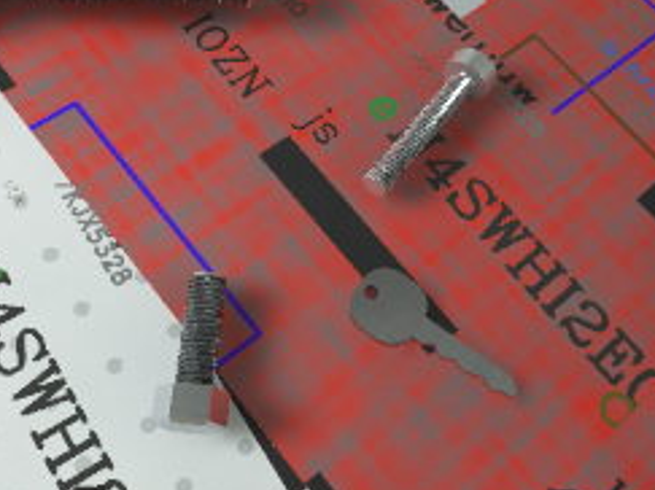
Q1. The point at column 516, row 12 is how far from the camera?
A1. It's roughly 26.5cm from the lens.

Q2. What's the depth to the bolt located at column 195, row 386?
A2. I'd say 19.0cm.

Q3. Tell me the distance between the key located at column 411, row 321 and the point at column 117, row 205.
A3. That's roughly 8.5cm.

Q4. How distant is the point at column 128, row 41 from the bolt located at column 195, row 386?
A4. Roughly 11.0cm in a straight line.

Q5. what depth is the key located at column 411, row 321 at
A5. About 21.7cm from the camera.

